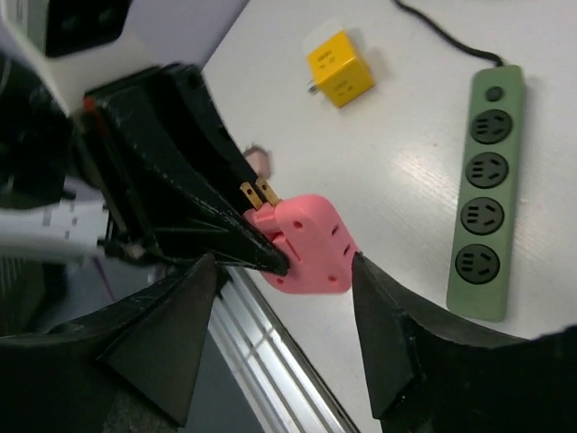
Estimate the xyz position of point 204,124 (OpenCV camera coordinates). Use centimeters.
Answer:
(-4.6, -5.1, 20.1)

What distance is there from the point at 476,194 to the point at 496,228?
0.122 feet

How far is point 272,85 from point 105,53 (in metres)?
0.431

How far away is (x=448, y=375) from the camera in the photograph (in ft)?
0.169

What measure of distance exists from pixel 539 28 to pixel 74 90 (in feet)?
1.423

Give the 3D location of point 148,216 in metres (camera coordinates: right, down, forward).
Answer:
(-0.077, 0.000, 0.201)

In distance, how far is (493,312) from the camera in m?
0.305

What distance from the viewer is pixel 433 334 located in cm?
6.8

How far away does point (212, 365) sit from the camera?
50.9 centimetres

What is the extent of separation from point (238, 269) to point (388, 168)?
0.254 metres

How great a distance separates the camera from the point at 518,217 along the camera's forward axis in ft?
1.106

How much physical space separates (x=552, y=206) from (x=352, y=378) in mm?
261

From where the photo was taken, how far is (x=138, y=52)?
194 millimetres

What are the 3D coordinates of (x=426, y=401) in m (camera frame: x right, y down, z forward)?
(0.024, 0.032, 0.063)

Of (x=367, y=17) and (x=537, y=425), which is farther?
(x=367, y=17)

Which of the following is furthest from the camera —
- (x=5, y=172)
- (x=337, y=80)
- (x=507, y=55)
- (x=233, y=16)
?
(x=233, y=16)

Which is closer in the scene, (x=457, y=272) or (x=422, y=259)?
(x=457, y=272)

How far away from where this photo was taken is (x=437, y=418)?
0.062 m

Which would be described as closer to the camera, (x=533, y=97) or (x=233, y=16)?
(x=533, y=97)

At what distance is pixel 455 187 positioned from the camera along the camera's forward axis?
1.242 feet

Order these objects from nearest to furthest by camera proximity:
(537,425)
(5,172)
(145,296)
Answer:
(537,425), (145,296), (5,172)

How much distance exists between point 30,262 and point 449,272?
941mm

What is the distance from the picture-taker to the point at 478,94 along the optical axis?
360 mm
